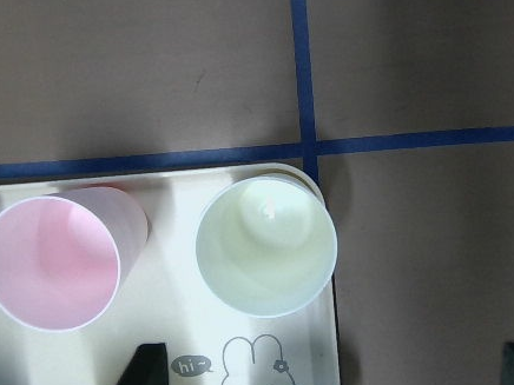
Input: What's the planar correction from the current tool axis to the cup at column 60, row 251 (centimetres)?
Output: 16.6 cm to the left; 2.3 cm down
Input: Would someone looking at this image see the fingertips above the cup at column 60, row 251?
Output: no
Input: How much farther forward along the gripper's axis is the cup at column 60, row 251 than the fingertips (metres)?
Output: 0.188 m
